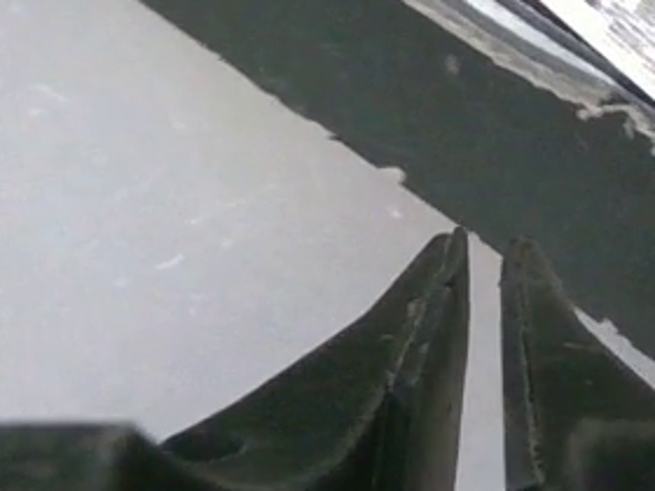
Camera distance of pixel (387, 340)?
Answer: 10.2 cm
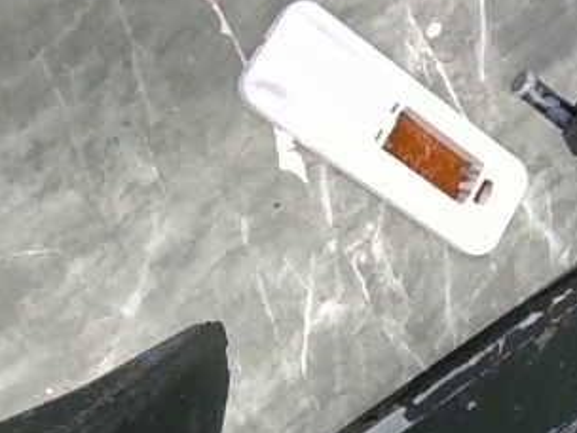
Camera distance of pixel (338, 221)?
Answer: 35.2 cm
